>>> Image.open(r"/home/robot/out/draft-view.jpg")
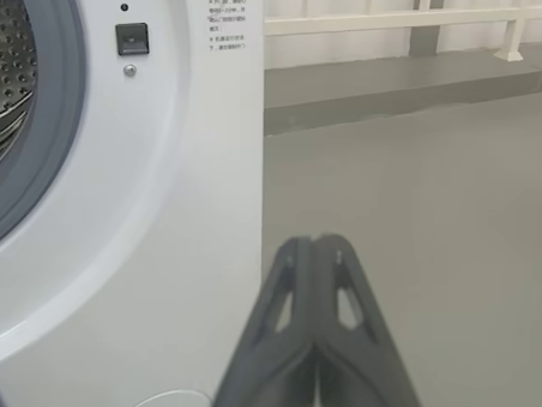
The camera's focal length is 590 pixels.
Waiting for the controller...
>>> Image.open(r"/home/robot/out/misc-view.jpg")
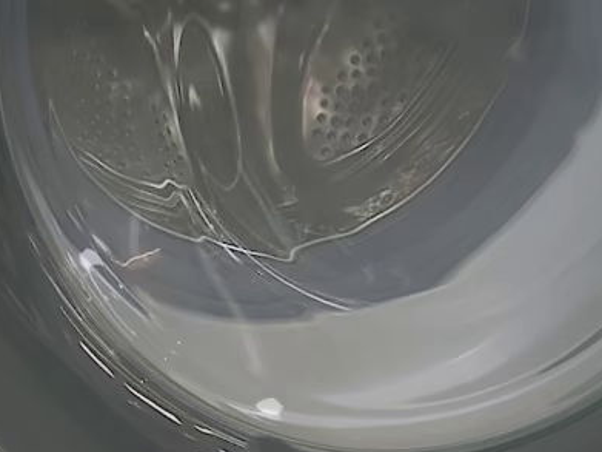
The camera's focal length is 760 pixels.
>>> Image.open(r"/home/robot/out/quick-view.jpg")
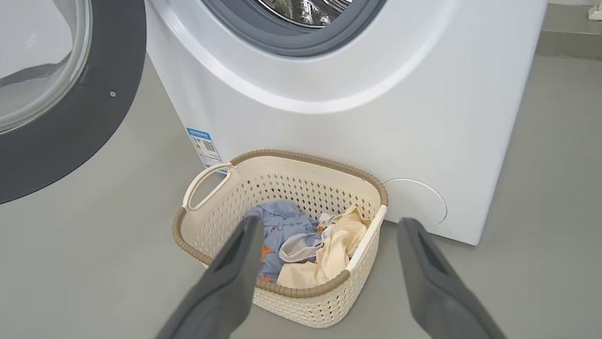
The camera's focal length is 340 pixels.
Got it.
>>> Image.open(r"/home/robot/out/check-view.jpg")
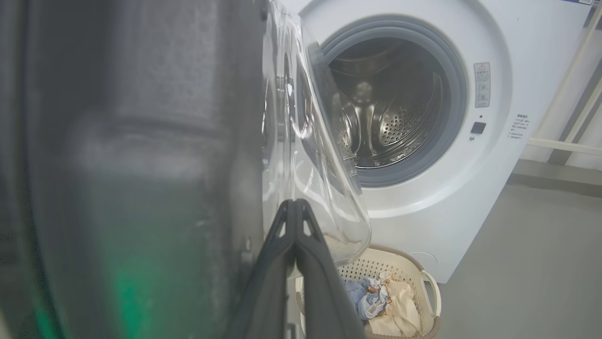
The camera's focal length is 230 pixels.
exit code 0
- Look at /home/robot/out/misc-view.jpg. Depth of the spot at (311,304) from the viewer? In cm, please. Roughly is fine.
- 49 centimetres
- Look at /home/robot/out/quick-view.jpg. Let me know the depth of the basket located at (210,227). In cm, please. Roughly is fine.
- 56 centimetres
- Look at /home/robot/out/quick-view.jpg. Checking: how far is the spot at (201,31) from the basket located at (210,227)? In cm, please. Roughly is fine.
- 30 centimetres
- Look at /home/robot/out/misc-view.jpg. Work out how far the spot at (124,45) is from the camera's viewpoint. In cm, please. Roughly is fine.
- 42 centimetres
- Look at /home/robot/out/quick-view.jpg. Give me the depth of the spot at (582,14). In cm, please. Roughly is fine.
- 88 centimetres
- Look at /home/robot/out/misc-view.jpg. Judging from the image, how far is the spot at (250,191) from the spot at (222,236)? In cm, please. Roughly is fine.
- 3 centimetres
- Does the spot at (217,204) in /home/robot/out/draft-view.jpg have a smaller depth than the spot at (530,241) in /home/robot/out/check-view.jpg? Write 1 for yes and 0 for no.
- 1
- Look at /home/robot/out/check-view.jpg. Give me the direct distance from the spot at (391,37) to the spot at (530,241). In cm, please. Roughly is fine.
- 93 centimetres
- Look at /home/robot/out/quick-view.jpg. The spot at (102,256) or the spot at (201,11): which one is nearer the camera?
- the spot at (201,11)
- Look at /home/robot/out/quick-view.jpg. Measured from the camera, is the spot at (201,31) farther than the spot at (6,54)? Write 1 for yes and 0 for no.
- 1
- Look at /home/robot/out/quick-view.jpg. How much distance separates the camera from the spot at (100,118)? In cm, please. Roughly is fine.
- 50 centimetres
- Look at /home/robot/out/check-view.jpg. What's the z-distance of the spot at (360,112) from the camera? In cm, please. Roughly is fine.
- 49 centimetres
